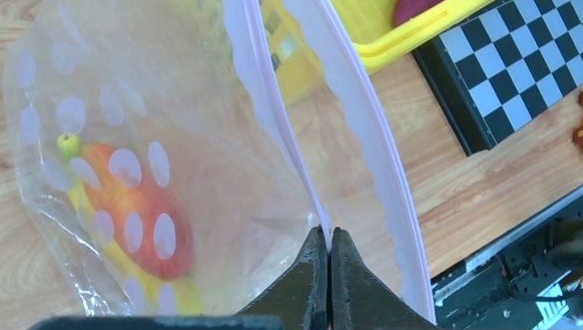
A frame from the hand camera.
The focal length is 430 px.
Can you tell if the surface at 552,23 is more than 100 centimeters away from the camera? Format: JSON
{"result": false}
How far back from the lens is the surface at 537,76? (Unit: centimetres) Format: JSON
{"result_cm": 52.2}
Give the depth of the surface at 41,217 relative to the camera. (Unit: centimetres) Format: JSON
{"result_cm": 35.9}
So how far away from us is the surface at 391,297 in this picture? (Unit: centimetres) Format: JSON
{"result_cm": 8.6}
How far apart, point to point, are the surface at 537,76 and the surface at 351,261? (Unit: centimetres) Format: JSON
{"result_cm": 52.6}
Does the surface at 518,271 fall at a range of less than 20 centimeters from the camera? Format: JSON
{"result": false}
